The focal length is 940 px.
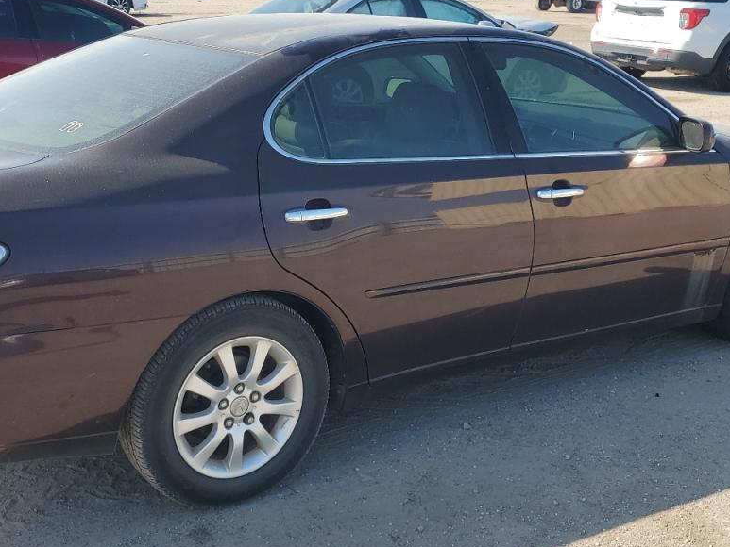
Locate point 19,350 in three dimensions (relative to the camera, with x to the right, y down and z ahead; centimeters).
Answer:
(-101, 22, 269)

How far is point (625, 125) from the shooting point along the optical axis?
171 inches

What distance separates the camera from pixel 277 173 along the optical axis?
318 cm

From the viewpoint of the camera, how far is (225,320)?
3.05 meters

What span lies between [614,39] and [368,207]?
12.1 m

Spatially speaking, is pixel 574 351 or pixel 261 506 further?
pixel 574 351

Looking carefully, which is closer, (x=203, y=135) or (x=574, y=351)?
(x=203, y=135)

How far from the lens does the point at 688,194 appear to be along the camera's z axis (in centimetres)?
440

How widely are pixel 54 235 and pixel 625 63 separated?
13.3 m

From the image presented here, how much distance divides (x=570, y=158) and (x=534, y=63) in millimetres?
455

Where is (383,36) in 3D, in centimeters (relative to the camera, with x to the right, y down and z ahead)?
(7, -93, 367)

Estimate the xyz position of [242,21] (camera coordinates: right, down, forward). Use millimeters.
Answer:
(-542, -1113, 4107)

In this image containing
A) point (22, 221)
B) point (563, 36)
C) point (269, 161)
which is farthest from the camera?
point (563, 36)

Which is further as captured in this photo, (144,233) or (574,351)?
(574,351)

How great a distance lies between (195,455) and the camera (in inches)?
124

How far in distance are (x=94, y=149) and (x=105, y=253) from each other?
1.35 ft

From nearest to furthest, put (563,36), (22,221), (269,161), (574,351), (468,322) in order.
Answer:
(22,221)
(269,161)
(468,322)
(574,351)
(563,36)

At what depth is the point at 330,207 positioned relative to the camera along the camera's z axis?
128 inches

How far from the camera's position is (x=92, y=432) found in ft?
9.64

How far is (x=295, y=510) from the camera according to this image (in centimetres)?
332

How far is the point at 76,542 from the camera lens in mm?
3078

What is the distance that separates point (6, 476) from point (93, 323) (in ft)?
3.38

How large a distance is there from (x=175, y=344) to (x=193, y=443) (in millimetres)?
427
